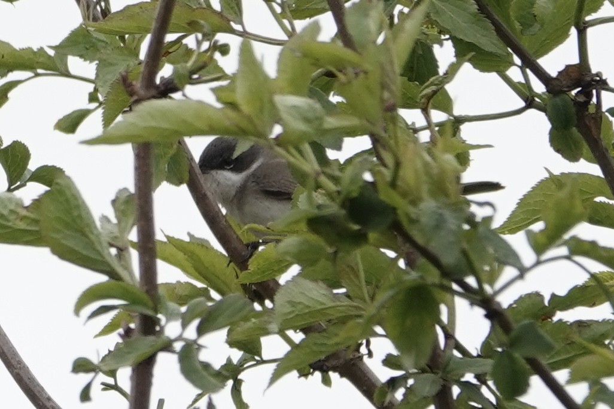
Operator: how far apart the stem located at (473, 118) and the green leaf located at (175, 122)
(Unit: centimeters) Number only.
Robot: 16.7
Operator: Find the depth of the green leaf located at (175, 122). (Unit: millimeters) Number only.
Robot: 498
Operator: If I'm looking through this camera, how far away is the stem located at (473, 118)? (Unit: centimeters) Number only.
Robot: 61.1
